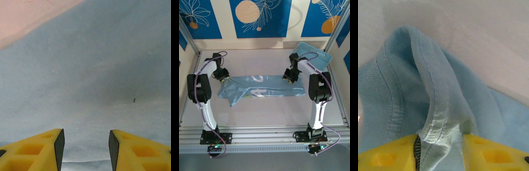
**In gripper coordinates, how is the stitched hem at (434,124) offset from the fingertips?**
Move 0.1 in to the left, 0.6 in up and 0.1 in back.

